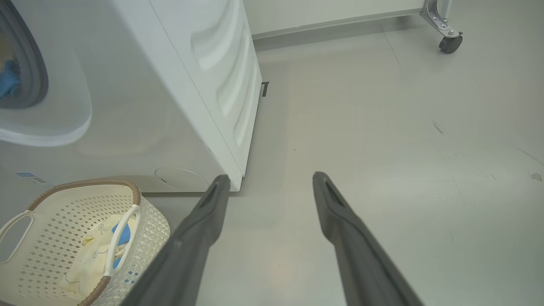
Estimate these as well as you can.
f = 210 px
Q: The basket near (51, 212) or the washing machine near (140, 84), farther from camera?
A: the basket
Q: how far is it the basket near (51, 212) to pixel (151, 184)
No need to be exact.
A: 23 centimeters
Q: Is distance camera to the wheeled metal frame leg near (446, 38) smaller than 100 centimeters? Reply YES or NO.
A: YES
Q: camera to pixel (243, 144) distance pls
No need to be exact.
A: 50 centimeters
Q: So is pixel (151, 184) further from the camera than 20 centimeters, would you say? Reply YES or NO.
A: YES
